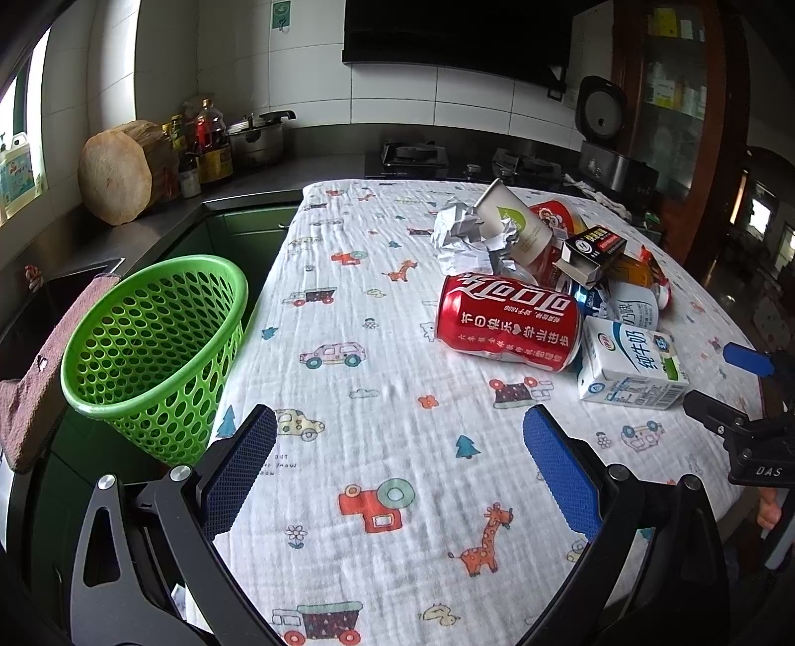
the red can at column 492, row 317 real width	6 centimetres
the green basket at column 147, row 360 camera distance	35 centimetres
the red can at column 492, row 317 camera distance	21 centimetres
